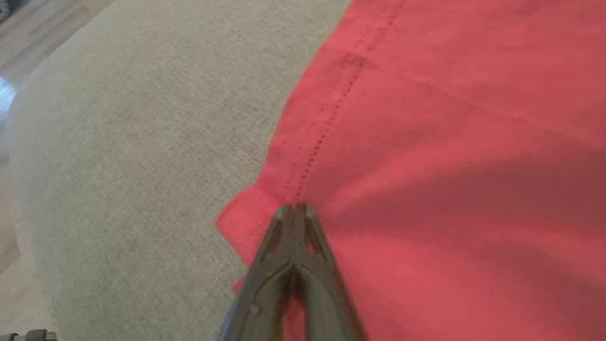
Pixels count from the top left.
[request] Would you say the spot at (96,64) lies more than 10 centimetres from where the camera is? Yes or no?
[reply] yes
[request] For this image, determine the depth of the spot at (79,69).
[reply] About 27.3 centimetres.
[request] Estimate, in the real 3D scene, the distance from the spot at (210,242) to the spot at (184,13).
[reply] Close to 20.4 centimetres.
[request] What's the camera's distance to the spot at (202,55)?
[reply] Looks like 20.6 centimetres.
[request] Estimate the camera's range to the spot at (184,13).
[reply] It's roughly 25.1 centimetres from the lens.
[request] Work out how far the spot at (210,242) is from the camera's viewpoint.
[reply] 13.1 centimetres.
